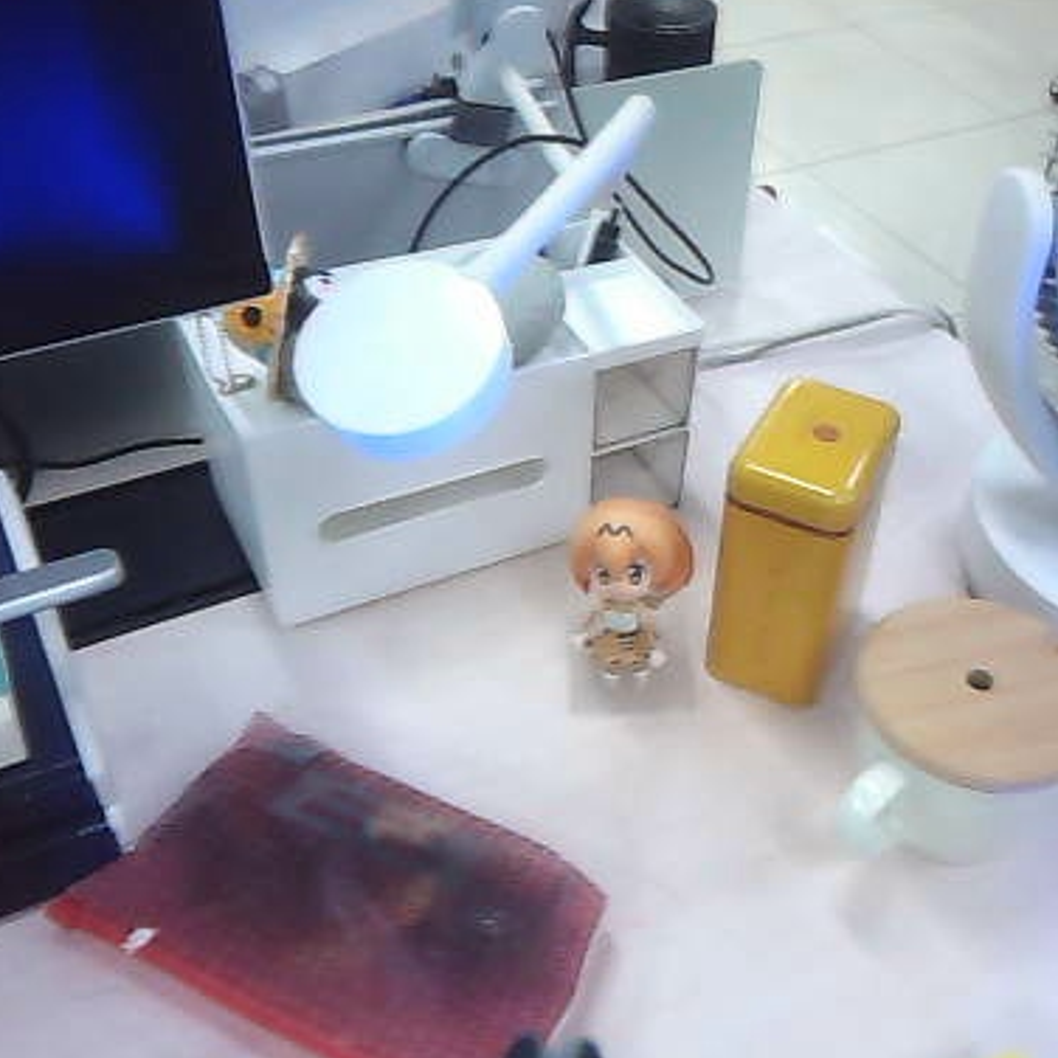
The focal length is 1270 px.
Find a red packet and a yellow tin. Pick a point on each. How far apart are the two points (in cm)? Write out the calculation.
Red packet: pixel (378, 924), depth ≈ 49.2 cm
Yellow tin: pixel (808, 468), depth ≈ 55.3 cm
Difference across the image ≈ 24.8 cm
Depth difference = 55.3 - 49.2 = 6.1 cm
Distance = √(difference across the image² + depth difference²) = √(24.8² + 6.1²) = 25.5 cm
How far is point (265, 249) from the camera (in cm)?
52.1
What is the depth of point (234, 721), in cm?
59.9
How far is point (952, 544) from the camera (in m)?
0.728
